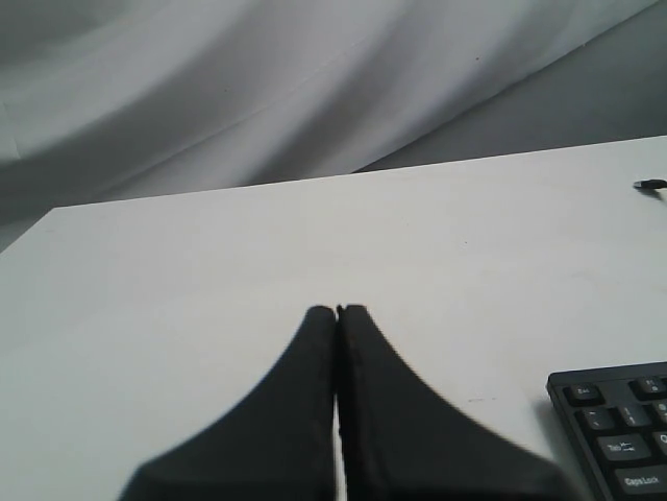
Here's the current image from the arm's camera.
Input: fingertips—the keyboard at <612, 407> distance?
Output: I'd put it at 8.7 inches.
